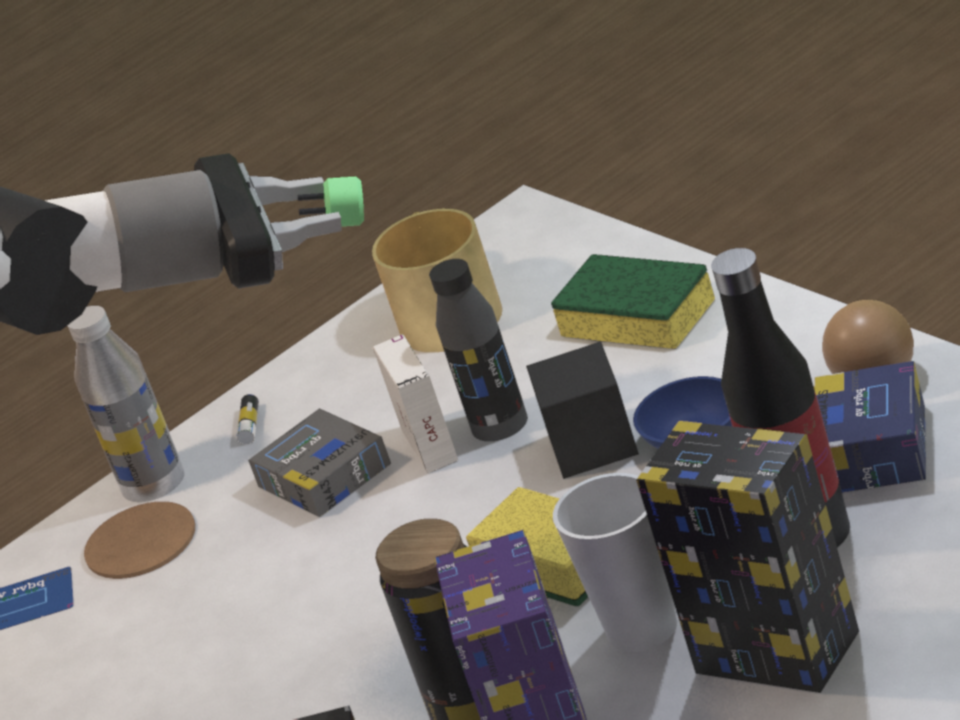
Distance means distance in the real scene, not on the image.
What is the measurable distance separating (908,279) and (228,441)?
4.288 feet

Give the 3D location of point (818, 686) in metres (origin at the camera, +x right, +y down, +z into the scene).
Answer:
(0.220, 0.212, 2.120)

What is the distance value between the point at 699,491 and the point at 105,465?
6.028 feet

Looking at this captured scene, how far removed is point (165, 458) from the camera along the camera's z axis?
2.516 metres

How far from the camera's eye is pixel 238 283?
214.2cm

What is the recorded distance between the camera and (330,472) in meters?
2.439

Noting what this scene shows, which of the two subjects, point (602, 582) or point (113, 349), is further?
point (113, 349)

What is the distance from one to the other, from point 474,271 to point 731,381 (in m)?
0.432

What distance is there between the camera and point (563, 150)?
4.120 m

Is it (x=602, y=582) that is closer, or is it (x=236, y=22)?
(x=602, y=582)

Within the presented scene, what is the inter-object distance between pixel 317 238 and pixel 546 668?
83.54 inches

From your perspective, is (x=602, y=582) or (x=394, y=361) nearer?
(x=602, y=582)

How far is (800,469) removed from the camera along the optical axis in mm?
2072

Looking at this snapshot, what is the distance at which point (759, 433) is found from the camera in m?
2.089

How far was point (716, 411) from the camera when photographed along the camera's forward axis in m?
2.405

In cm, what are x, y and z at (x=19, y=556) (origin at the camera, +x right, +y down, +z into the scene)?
(-35.5, 15.1, 251.1)

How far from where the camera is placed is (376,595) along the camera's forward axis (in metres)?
2.344
